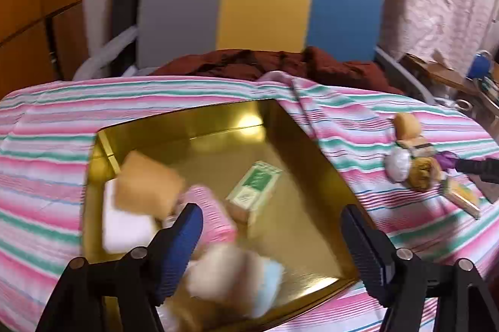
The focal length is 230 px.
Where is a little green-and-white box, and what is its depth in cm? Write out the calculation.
Location: (255, 187)
Opposite edges: (242, 178), (266, 198)
Size in pixels = sqrt((266 - 242)^2 + (198 - 178)^2) = 31 px
Physical size ≈ 3.4 cm
Depth = focal length * physical size / size in pixels = 230 * 3.4 / 31 = 25.2 cm
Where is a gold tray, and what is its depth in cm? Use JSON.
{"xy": [314, 151], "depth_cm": 28.4}
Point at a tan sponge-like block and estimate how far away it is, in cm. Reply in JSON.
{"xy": [149, 187], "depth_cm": 20.7}
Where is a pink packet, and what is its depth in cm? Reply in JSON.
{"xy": [215, 211], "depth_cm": 21.3}
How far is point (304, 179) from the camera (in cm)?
30.8
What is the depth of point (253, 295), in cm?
15.0
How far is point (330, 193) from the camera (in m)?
0.267
